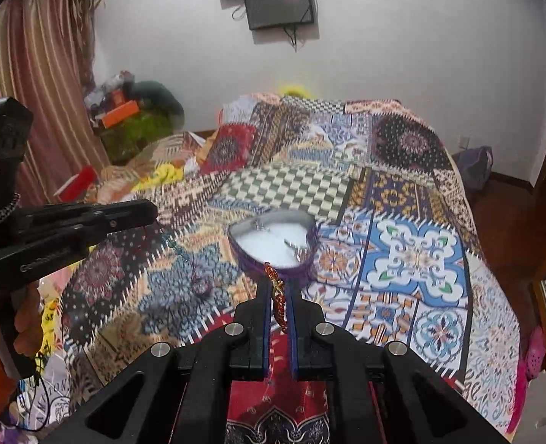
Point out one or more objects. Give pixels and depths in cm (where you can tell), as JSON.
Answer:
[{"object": "beaded strand", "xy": [184, 255]}, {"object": "patchwork bedspread", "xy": [413, 247], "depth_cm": 25.2}, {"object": "red-and-gold braided bracelet", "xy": [278, 301]}]

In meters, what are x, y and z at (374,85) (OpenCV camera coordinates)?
(0.626, -0.846, 1.173)

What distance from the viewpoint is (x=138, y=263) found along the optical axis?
0.919 ft

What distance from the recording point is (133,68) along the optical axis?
141.5 cm

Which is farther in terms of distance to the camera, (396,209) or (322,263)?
(396,209)

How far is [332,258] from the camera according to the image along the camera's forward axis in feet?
0.851

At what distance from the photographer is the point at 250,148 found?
675mm

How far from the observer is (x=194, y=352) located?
72 millimetres

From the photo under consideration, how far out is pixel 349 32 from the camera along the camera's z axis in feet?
3.230

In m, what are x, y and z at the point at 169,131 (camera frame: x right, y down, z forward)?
(-0.849, -0.748, 1.695)

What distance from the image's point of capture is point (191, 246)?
11.85 inches

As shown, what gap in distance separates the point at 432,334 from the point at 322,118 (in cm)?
74.4

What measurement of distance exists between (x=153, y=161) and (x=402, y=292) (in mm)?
1190

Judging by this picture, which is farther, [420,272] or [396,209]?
[396,209]

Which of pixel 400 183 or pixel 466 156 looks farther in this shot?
pixel 466 156

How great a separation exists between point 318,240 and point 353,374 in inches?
9.17

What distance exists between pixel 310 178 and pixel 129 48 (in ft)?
6.826

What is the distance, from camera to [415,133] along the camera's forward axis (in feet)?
1.921
